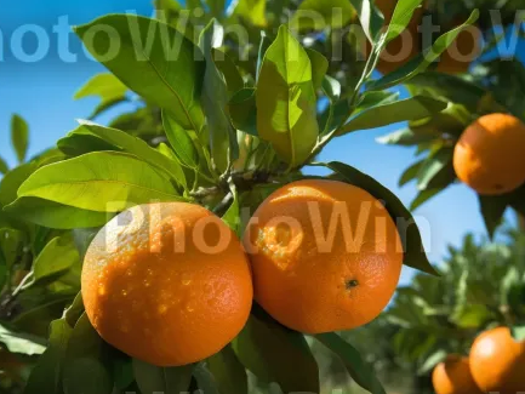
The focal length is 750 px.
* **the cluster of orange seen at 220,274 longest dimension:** 14.5 cm
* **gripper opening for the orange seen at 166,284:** 7.6 cm
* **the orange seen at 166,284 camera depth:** 32.9 cm
